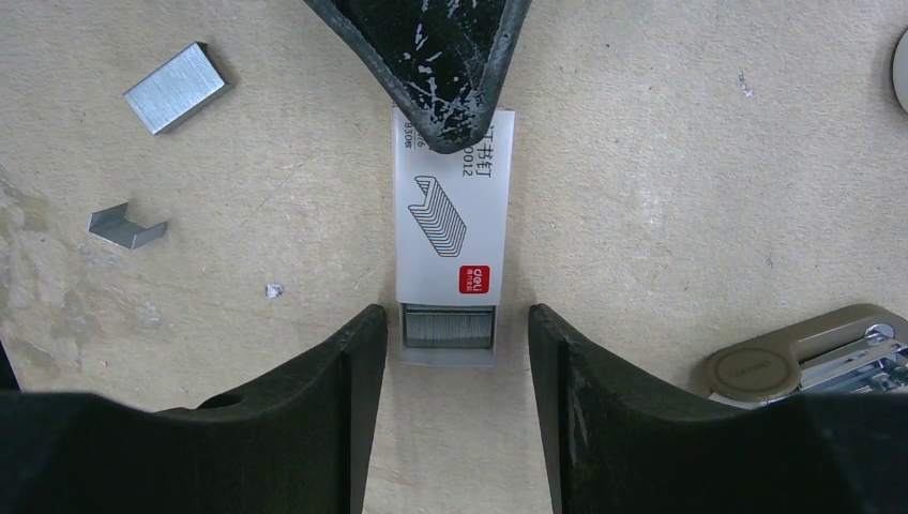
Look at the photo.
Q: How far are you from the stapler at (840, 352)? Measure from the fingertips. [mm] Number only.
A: 120
